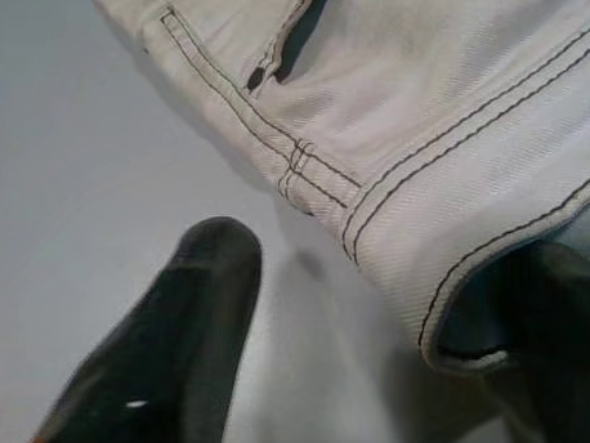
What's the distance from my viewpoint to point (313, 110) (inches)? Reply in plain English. 5.9 inches from the camera.
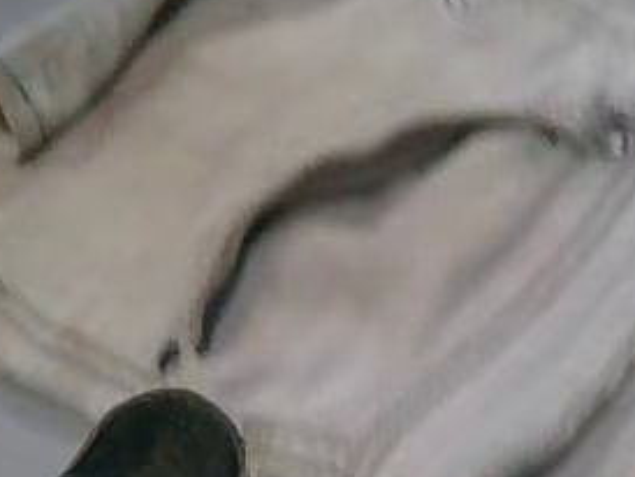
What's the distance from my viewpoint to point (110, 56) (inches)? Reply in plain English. 15.9 inches from the camera.
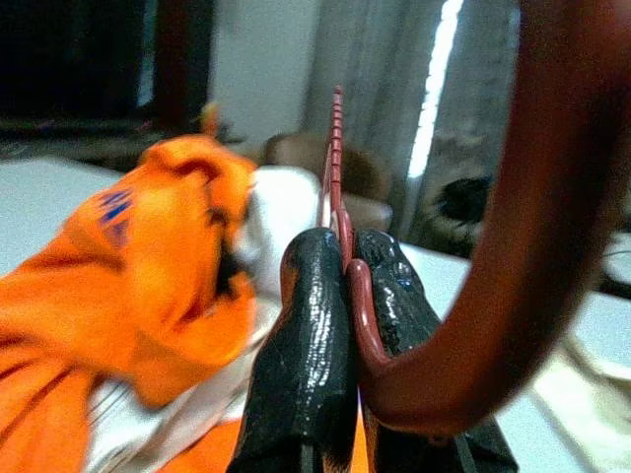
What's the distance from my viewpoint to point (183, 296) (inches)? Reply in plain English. 10.1 inches from the camera.
